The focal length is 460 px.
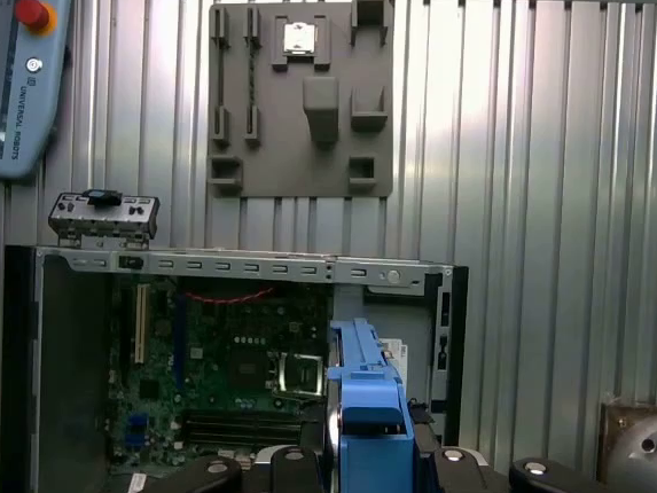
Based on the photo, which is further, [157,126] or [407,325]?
[157,126]

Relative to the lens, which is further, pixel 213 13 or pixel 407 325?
pixel 213 13

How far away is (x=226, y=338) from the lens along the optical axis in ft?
1.633

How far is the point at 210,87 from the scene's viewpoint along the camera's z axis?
1.659 feet

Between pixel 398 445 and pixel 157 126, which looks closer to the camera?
pixel 398 445

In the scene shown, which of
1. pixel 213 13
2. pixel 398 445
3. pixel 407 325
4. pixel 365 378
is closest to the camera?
pixel 398 445

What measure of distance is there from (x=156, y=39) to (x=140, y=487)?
486 mm

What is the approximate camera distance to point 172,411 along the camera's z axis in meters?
0.500

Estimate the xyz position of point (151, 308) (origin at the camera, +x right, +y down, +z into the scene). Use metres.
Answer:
(-0.194, 0.069, 0.498)

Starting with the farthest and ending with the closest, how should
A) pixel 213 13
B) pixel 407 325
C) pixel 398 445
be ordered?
pixel 213 13
pixel 407 325
pixel 398 445

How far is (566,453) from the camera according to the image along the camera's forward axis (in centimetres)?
50.1

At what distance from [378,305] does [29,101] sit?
435 millimetres

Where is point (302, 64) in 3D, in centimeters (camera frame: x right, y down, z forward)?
(-2.9, -20.2, 50.8)

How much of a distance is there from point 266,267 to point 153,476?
0.287 meters

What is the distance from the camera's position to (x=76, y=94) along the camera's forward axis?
0.525 meters

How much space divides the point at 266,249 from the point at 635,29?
0.485m

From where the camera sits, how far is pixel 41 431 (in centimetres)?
36.2

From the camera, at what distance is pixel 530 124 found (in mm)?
509

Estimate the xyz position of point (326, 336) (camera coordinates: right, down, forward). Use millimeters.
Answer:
(-2, 98, 493)

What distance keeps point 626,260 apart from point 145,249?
0.506m

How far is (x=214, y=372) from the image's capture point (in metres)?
0.498

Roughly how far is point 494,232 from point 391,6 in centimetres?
27.8

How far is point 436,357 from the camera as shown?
34.5 centimetres
